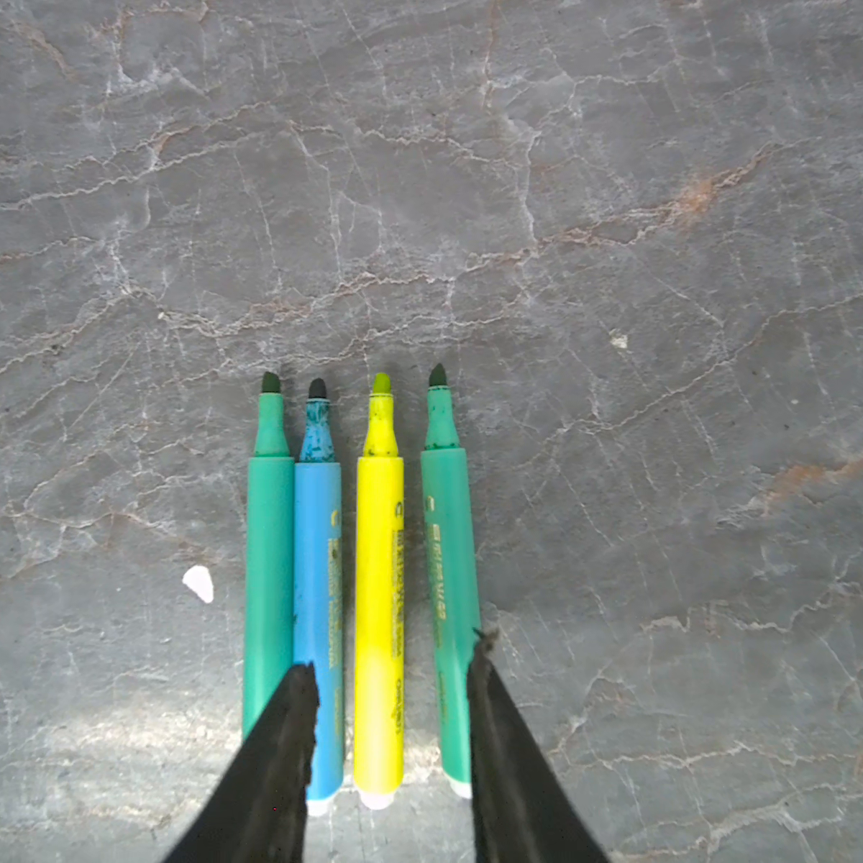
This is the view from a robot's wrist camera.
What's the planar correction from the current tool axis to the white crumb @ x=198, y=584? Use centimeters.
left 6.1 centimeters; down 3.2 centimeters
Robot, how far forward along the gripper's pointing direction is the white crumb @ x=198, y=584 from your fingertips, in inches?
about 2.3 inches
